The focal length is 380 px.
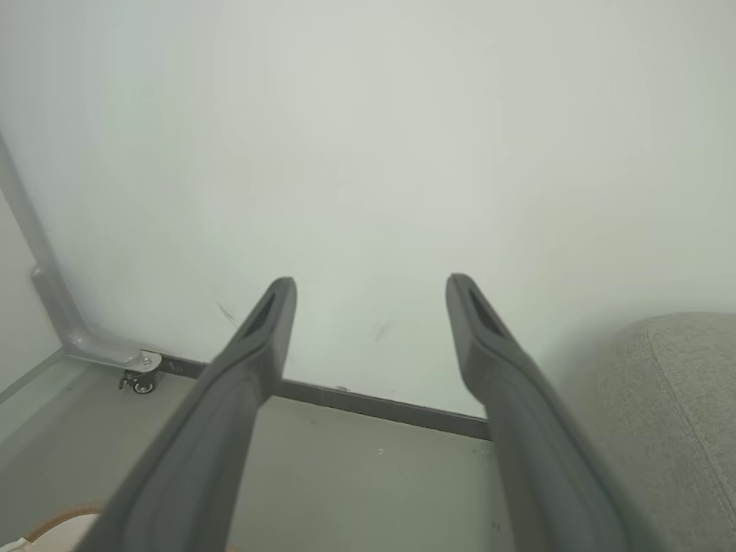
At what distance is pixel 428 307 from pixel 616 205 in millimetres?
236

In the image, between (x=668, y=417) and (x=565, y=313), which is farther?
(x=565, y=313)

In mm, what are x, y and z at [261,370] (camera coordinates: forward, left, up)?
(83, 23, -21)

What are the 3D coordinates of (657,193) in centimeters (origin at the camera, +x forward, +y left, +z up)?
(36.9, -27.6, 7.9)

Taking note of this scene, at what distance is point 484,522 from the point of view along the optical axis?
0.52 m

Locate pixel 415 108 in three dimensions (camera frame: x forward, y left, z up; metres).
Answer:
(0.385, -0.048, 0.169)

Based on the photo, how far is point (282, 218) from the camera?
494 mm

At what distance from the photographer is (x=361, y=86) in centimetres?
38.7

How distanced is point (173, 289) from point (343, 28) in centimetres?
47.1

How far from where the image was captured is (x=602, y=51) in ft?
1.06

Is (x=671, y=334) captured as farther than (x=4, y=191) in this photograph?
No

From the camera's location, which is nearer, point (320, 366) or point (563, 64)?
point (563, 64)

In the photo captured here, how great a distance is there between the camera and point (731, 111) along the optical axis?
0.32 m

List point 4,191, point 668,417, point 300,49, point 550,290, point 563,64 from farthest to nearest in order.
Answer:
point 4,191 → point 550,290 → point 300,49 → point 563,64 → point 668,417

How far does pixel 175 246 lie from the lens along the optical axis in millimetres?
566

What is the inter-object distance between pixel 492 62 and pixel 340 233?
0.802 ft

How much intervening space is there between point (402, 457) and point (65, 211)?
2.185 ft

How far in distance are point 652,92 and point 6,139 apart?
32.46 inches

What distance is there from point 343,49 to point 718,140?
349 mm

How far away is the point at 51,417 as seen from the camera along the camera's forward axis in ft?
2.12

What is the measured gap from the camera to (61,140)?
51.6 cm

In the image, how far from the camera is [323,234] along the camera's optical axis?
492 mm

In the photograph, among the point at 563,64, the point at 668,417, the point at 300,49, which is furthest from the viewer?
the point at 300,49
